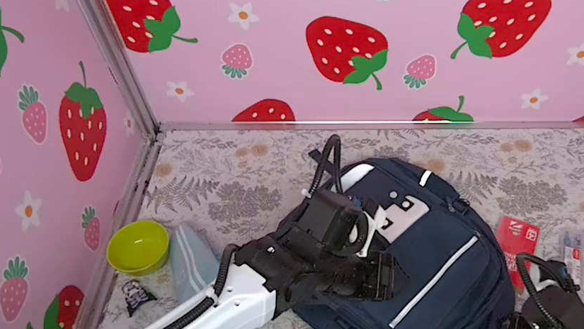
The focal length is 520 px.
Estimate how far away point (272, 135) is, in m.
1.232
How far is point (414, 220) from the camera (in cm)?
98.2
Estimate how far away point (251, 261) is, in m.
0.571
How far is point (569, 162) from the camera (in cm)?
117.8
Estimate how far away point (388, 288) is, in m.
0.707
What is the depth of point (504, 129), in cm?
124.8
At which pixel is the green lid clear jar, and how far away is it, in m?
(151, 245), 0.995 m
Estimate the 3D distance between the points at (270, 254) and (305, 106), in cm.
71.2
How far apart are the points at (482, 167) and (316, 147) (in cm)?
38.5
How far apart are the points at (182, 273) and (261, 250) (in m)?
0.430
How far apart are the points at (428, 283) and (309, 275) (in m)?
0.354
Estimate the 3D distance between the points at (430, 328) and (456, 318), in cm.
5.1
